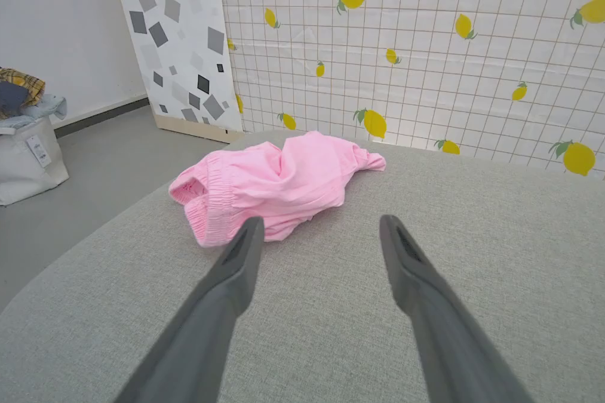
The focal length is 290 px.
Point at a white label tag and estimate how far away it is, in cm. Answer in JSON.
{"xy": [34, 142], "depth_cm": 92.1}
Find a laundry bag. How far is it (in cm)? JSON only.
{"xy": [5, 171], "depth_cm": 88.1}
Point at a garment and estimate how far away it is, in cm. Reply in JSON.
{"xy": [267, 182], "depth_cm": 23.3}
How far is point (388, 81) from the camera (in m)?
0.83
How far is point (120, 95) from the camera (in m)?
1.55
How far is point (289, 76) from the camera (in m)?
0.95
